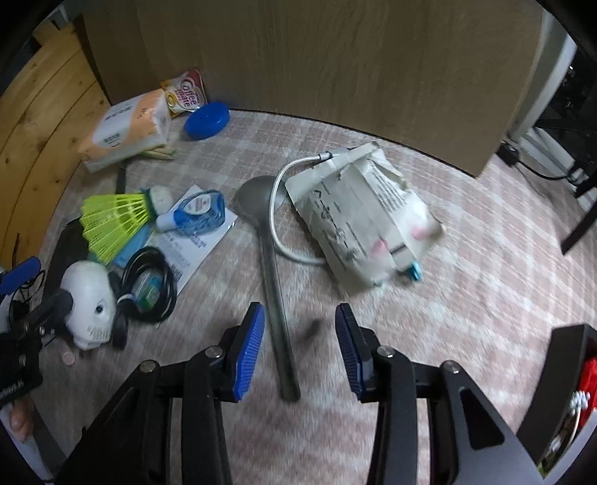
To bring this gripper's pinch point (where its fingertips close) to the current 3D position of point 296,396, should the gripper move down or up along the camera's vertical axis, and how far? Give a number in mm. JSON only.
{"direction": "down", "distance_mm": 57}

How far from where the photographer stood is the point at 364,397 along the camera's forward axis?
6.4 cm

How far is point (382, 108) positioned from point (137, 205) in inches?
8.30

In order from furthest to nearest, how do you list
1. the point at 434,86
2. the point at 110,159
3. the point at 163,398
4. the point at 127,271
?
the point at 110,159, the point at 127,271, the point at 434,86, the point at 163,398

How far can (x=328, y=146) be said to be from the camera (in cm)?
17.8

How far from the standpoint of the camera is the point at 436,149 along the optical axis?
15.6 cm

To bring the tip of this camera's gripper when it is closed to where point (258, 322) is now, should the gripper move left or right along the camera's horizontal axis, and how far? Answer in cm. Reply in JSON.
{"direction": "left", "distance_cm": 2.1}

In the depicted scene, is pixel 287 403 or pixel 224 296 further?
pixel 224 296

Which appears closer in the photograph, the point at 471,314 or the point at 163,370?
the point at 163,370

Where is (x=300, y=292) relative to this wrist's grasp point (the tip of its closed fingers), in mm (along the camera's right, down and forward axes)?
(0, -8, 14)

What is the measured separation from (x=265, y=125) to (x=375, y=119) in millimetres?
101

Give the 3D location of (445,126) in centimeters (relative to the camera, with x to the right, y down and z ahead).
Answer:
(11.6, -9.5, 13.5)

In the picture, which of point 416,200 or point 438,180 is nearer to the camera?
point 416,200

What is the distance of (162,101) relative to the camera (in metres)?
0.185

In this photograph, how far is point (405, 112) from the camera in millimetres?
145

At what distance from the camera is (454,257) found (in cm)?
13.7

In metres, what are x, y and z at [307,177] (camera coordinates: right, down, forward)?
(0.007, -0.052, 0.166)

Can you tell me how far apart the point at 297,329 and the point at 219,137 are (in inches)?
7.36

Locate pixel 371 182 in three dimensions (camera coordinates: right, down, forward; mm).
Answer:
(46, -41, 136)

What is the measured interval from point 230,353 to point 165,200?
0.448 ft

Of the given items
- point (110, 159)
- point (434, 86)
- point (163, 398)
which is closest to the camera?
point (163, 398)

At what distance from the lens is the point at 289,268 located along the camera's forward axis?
5.87 inches

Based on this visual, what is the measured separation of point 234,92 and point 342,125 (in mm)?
116

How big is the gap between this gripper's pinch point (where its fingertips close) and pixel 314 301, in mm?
15

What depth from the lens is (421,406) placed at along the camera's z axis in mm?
109

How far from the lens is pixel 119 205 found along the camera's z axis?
0.137 metres

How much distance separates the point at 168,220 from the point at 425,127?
0.697ft
